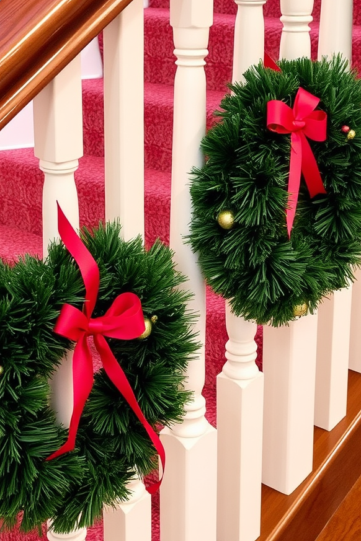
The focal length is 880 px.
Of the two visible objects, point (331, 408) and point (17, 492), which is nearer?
point (17, 492)

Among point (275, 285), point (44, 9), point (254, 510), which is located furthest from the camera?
point (254, 510)

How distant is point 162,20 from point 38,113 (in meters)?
1.41

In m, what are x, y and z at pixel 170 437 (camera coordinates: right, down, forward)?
(-0.01, 0.22, 1.18)

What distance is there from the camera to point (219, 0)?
2.26 meters

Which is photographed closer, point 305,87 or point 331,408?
point 305,87

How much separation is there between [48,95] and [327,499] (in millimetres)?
889

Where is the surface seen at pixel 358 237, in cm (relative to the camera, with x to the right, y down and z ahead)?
(23, -4, 118)

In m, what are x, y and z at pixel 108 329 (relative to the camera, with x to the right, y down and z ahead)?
(-0.07, 0.06, 0.88)

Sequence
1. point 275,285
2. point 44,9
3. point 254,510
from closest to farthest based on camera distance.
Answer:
point 44,9 → point 275,285 → point 254,510

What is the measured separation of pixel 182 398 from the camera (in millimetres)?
984

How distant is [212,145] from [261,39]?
0.17 m

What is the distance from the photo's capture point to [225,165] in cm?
107

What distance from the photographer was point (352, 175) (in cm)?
113

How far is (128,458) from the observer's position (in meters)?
0.95

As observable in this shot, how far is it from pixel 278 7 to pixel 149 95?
425mm

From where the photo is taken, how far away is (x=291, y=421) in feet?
4.39

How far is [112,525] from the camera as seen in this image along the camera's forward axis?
43.4 inches

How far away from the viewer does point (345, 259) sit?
1.17 meters

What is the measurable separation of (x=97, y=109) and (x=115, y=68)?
1.17m

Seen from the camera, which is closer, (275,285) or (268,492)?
(275,285)

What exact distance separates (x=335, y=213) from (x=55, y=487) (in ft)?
1.67

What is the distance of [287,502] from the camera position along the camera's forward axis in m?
1.38
